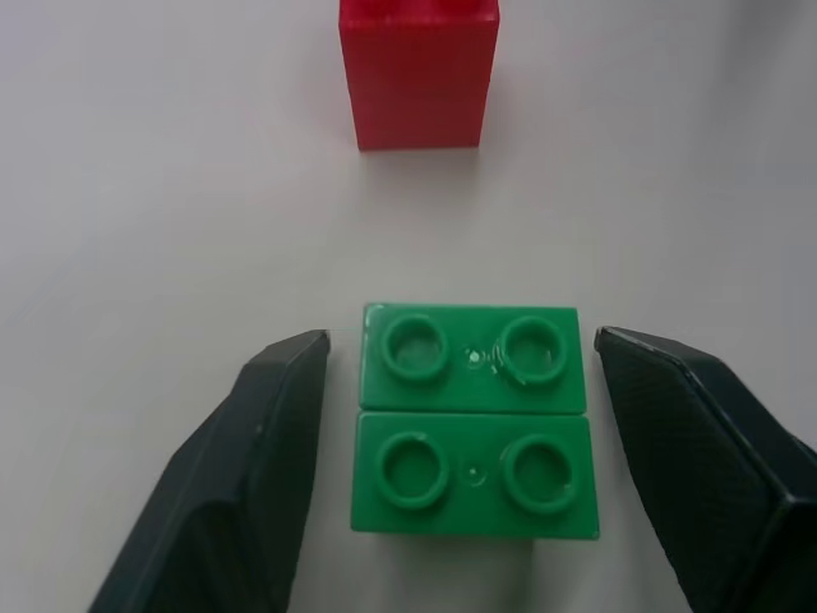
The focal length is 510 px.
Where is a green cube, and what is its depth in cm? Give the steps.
Position in the image: (508, 360)
Edge pixels: (363, 357), (581, 362)
Apparent span = √((581 − 363)² + (362 − 357)²) = 218 px
Physical span ≈ 3.7 cm
Depth = focal length × physical span ÷ apparent span = 510 × 3.7 ÷ 218 = 8.7 cm
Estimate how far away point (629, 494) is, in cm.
9.5
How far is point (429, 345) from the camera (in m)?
0.089
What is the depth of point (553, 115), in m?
0.131
